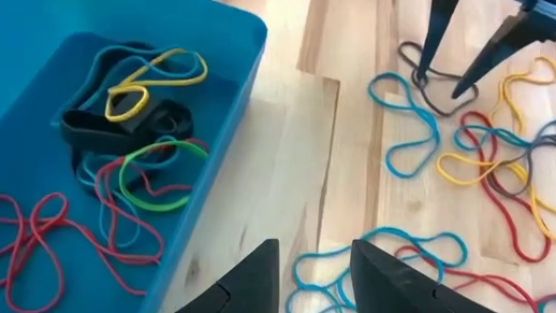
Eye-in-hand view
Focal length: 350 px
**Relative move from jaws to the teal bin @ <20, 43> in millimetres?**
Move the gripper 212 mm to the left, 73 mm up and 188 mm forward.

